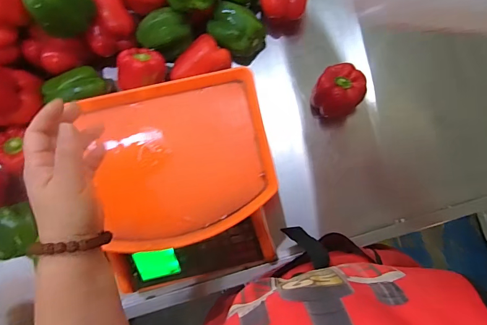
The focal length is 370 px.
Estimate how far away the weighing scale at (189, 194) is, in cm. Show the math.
Edges: (162, 83), (205, 277)
Real span ≈ 28.8 cm
Span in the image = √((205 - 162)² + (277 - 83)²) = 199 px
Distance = focal length × real span / span in the image = 370 × 28.8 / 199 = 53.5 cm
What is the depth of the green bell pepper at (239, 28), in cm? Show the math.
Edges: (215, 7), (260, 52)
Real span ≈ 10.7 cm
Span in the image = √((260 - 215)² + (52 - 7)²) = 64 px
Distance = focal length × real span / span in the image = 370 × 10.7 / 64 = 61.9 cm
